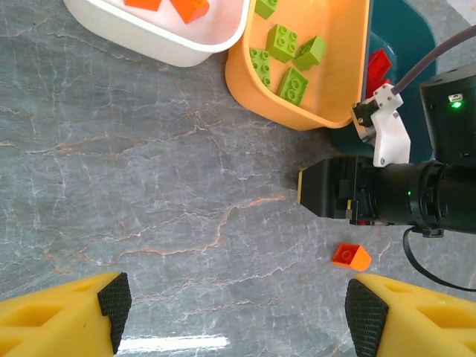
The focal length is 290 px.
Looking at this frame, how far are the fingertips from the small green light at (x=455, y=104) (centimetres)? Format: JSON
Answer:
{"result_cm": 19.0}
